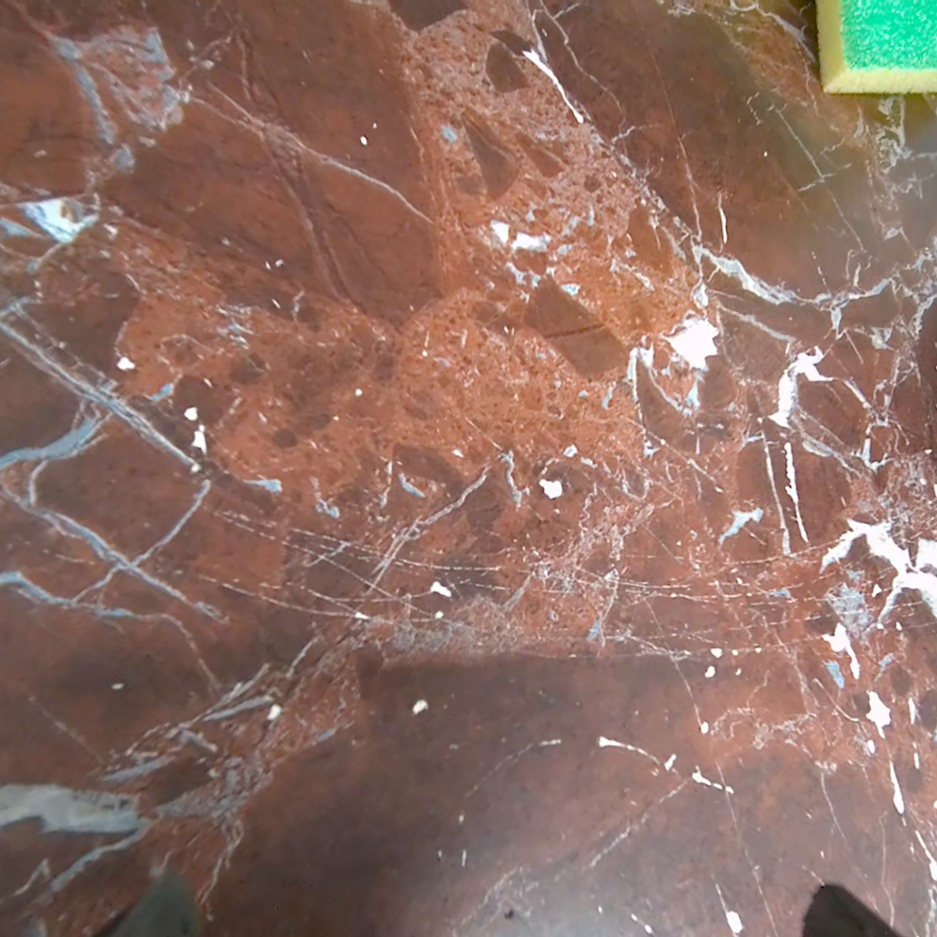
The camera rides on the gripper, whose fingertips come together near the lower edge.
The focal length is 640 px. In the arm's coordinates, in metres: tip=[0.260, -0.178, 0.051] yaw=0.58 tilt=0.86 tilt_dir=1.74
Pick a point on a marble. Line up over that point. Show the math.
Marble: pixel (412, 468)
Where the gripper would land: (407, 881)
Offset right in the image ≈ -0.003 m
Offset up in the image ≈ 0.087 m
Image right, in the arm's axes = (cos(yaw), sin(yaw)) = (cos(0.58), sin(0.58)) = (0.836, 0.548)
Image up, in the arm's axes = (-sin(yaw), cos(yaw)) = (-0.548, 0.836)
Move = offset right × image right + offset up × image up = -0.003 × (0.836, 0.548) + 0.087 × (-0.548, 0.836) = (-0.050, 0.071) m
Target = tip + move = (0.260, -0.178) + (-0.050, 0.071) = (0.210, -0.107) m
Distance to move = √((-0.050)² + 0.071²) = 0.087 m
Already lined up (within 0.02 m)? 0.087 ≥ 0.02, so no
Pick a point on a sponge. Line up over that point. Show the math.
Sponge: pixel (895, 44)
Where the gripper would land: (407, 881)
Offset right in the image ≈ 0.192 m
Offset up in the image ≈ 0.293 m
Image right, in the arm's axes = (cos(yaw), sin(yaw)) = (cos(0.58), sin(0.58)) = (0.836, 0.548)
Image up, in the arm's axes = (-sin(yaw), cos(yaw)) = (-0.548, 0.836)
Move = offset right × image right + offset up × image up = 0.192 × (0.836, 0.548) + 0.293 × (-0.548, 0.836) = (0.000, 0.350) m
Target = tip + move = (0.260, -0.178) + (0.000, 0.350) = (0.260, 0.172) m
Distance to move = √(0.000² + 0.350²) = 0.350 m
Already lined up (within 0.02 m)? 0.350 ≥ 0.02, so no
